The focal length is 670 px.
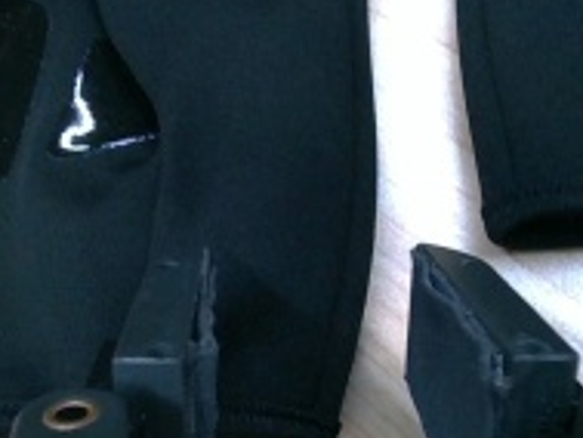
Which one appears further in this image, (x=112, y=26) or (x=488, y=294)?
(x=112, y=26)

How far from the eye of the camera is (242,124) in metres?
0.125

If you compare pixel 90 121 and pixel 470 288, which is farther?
pixel 90 121

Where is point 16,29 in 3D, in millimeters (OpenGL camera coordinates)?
(-59, 40, -142)

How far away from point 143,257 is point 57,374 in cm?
2.5

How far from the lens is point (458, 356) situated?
8.0cm

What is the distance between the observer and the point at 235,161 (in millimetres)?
122

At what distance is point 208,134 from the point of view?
12.4 cm

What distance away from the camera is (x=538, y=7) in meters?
0.129

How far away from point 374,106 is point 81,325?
0.238 ft

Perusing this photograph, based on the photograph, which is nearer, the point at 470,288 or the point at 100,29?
the point at 470,288

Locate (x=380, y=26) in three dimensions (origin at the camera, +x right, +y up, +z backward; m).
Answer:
(0.019, 0.041, -0.147)

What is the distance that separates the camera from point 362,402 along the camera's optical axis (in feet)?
0.397

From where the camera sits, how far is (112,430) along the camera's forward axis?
6.3 centimetres

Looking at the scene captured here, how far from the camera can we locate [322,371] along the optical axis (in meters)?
0.112

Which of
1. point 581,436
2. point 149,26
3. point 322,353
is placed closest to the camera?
point 581,436

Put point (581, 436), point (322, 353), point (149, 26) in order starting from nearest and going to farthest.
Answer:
point (581, 436) < point (322, 353) < point (149, 26)

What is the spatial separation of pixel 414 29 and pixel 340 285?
0.203ft

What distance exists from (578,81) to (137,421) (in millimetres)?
97

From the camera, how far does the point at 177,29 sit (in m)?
0.134

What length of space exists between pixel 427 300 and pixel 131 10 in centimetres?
8.8

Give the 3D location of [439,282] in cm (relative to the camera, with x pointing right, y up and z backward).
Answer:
(1.9, -0.8, -8.8)

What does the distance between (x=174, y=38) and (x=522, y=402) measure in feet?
0.315
